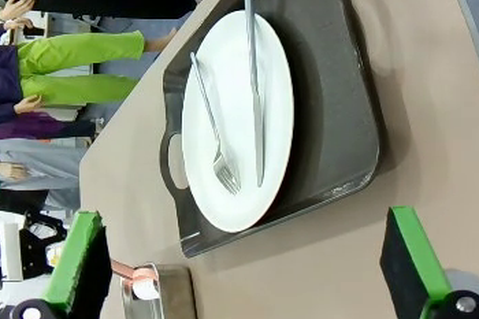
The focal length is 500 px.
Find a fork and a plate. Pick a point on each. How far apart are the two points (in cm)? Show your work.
Fork: pixel (223, 173), depth ≈ 59.8 cm
Plate: pixel (223, 63), depth ≈ 62.1 cm
Offset across the image ≈ 13.5 cm
Depth offset = 62.1 - 59.8 = 2.3 cm
Straight-line distance = √(offset across the image² + depth offset²) = √(13.5² + 2.3²) = 13.7 cm
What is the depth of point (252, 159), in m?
0.547
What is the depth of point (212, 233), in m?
0.638
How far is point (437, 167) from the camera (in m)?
0.357
